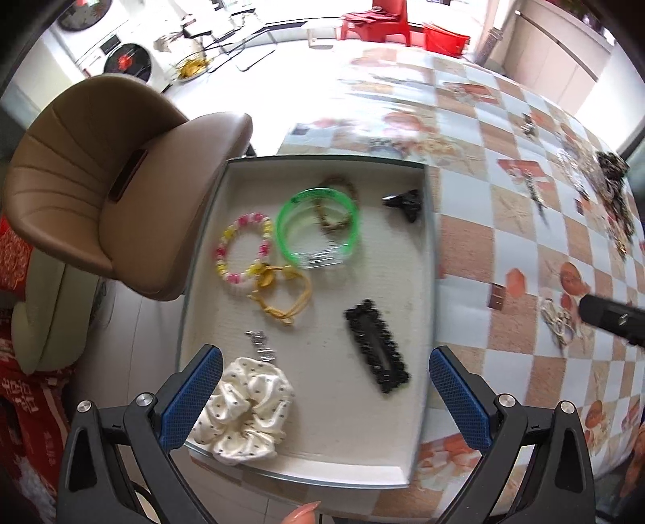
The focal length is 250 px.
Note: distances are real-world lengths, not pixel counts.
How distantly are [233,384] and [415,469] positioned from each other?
0.185 metres

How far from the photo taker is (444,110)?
10.84 inches

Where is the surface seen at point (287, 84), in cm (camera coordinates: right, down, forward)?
(-22.7, -113.2, 114.5)

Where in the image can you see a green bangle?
[319,228]

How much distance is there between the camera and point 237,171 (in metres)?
0.247

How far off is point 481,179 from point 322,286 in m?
0.229

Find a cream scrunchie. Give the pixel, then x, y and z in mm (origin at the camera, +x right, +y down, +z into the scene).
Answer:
(246,415), at (-66, 118, 178)

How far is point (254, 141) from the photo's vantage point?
1.037m

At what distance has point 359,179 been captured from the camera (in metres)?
0.245

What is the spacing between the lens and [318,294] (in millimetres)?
220

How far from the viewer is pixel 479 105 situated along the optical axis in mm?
274

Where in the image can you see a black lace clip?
(377, 351)

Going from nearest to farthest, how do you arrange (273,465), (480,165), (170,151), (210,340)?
(273,465)
(210,340)
(480,165)
(170,151)

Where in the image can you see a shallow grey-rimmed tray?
[428, 258]

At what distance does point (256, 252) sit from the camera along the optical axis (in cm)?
23.7

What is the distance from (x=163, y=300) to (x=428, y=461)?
1.634 ft

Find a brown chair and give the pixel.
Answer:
(101, 194)

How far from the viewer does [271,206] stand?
9.78 inches

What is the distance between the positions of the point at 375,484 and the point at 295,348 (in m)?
0.140

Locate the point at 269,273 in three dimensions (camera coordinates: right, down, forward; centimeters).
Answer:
(-5.0, -0.2, 22.2)

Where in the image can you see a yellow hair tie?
(282,296)

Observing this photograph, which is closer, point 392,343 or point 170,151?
point 392,343

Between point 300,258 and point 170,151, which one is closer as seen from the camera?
point 300,258
